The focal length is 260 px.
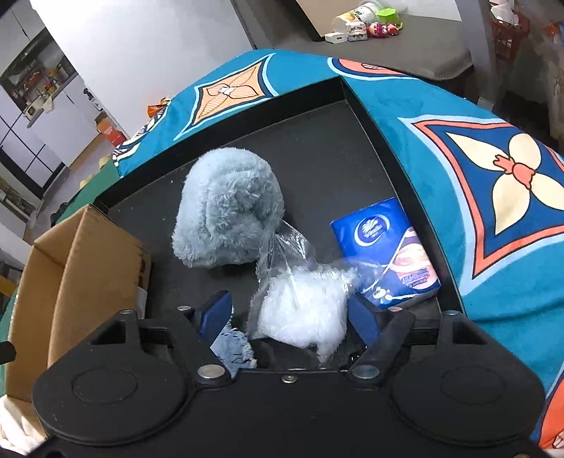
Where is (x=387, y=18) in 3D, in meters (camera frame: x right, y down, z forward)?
(0.233, -0.509, 0.436)

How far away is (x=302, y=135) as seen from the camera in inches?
10.56

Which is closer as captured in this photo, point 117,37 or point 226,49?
point 117,37

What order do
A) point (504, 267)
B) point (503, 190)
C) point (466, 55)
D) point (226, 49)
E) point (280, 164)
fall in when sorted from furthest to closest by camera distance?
point (226, 49) → point (466, 55) → point (280, 164) → point (503, 190) → point (504, 267)

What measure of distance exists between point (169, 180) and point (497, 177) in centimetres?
37.3

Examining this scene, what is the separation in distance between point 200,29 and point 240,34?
26.1 cm

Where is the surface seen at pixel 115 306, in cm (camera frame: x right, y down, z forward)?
(-14.6, 6.2, 17.8)

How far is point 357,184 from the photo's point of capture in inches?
8.42

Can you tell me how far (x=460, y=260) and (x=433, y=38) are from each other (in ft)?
1.73

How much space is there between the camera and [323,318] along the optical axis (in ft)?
0.41

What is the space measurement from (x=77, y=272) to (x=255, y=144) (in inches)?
8.95

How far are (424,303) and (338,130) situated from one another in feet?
0.62

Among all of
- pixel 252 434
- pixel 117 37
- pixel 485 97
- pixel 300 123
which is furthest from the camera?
pixel 117 37

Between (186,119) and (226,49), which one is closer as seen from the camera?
(186,119)

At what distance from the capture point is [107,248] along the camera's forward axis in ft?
0.62

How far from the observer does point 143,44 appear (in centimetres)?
93.9

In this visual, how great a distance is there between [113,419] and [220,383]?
27 millimetres

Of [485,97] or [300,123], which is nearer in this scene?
[300,123]

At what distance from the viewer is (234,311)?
194mm

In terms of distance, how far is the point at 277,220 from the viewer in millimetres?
189

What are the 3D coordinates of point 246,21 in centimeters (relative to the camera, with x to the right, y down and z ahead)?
(-24.8, -122.5, 114.3)

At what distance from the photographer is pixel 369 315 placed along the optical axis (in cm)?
9.9

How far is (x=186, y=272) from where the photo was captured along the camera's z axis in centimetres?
23.2
